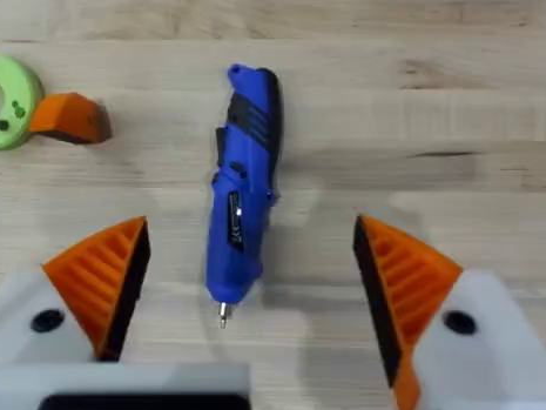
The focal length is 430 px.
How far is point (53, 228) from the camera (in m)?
0.41
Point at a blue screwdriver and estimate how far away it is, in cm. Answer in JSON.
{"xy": [249, 136], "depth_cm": 35.6}
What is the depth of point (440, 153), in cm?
38.5
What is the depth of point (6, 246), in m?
0.41
